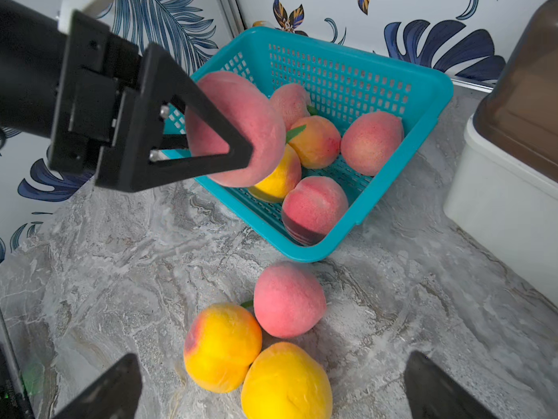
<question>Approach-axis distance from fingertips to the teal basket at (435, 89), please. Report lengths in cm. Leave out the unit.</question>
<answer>26.4</answer>
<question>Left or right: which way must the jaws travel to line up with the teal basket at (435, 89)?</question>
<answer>right</answer>
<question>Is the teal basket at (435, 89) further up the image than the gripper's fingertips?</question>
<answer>yes</answer>
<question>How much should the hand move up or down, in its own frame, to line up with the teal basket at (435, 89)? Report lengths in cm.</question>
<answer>up: 7.2</answer>
